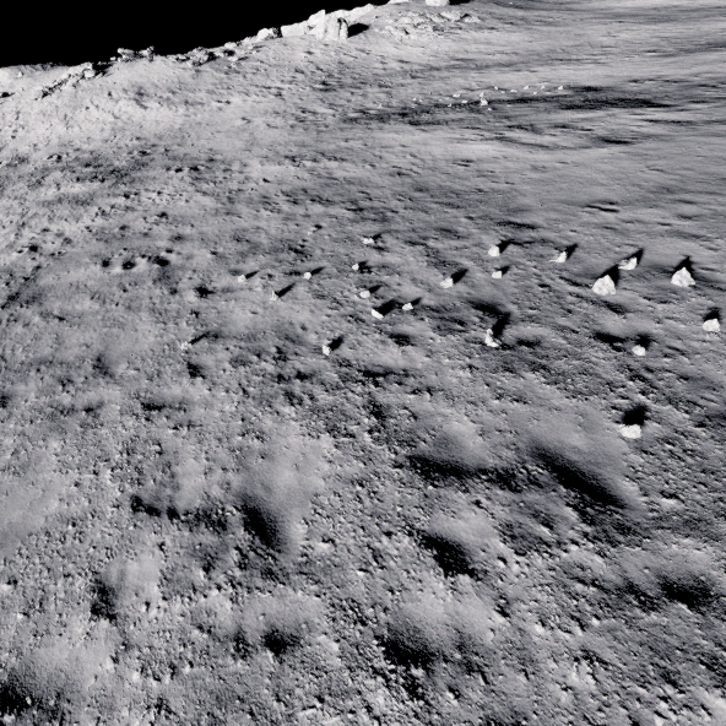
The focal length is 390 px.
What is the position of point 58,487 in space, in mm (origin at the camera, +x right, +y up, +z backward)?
(-4745, -1936, -6171)

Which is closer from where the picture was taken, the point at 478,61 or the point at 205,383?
the point at 205,383

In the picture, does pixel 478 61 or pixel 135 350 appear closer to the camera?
pixel 135 350

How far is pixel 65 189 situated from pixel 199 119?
15.2 metres

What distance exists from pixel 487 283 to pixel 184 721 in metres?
8.44

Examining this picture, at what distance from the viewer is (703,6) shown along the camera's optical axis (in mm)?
51613

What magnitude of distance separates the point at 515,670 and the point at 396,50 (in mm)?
53875

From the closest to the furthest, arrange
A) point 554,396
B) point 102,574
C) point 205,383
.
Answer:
point 102,574 < point 554,396 < point 205,383

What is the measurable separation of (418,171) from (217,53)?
144ft

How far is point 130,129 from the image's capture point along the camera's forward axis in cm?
3222

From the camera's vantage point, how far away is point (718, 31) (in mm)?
31674

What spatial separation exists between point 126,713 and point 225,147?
1055 inches

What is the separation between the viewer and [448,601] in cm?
417

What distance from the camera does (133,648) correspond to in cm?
430

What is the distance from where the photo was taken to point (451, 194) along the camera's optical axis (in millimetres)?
13196

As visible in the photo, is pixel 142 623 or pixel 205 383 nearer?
pixel 142 623

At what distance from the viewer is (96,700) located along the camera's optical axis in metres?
4.00

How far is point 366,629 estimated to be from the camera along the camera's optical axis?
13.4ft

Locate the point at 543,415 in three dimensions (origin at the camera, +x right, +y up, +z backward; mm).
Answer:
(2683, -770, -5809)

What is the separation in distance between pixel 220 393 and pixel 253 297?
3.36 m

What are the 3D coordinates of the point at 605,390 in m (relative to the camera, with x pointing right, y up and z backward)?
(3.71, -0.42, -5.98)

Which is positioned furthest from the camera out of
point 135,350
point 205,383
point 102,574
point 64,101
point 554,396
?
point 64,101

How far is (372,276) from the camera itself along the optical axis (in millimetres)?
9729
